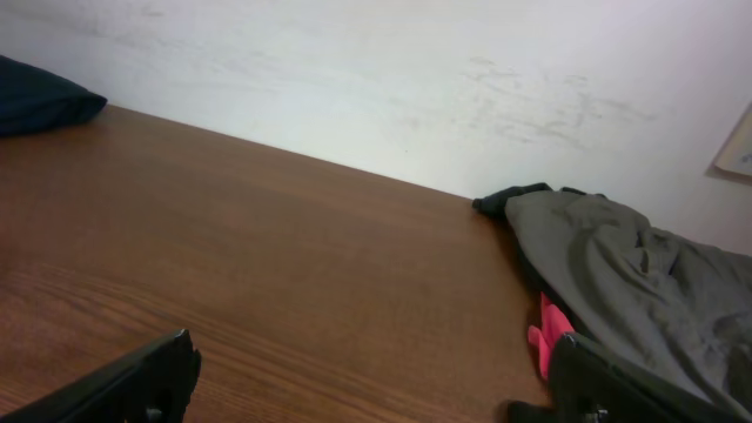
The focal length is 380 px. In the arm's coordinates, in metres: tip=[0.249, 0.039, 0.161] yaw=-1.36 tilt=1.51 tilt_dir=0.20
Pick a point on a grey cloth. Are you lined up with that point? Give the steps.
Grey cloth: pixel (653, 288)
Where the gripper would land, going straight down: below the image
Offset right in the image ≈ 0.313 m
Offset up in the image ≈ 0.238 m
Image right, in the arm's axes = (cos(yaw), sin(yaw)) = (cos(-1.36), sin(-1.36)) = (0.209, -0.978)
Image up, in the arm's axes = (-sin(yaw), cos(yaw)) = (0.978, 0.209)
Move = offset right × image right + offset up × image up = 0.313 × (0.209, -0.978) + 0.238 × (0.978, 0.209) = (0.298, -0.256) m
New position = tip + move = (0.249, 0.039) + (0.298, -0.256) = (0.547, -0.217) m
Distance to move = √(0.298² + (-0.256)²) = 0.393 m
Lined up (within 0.02 m)? 0.393 ≥ 0.02, so no
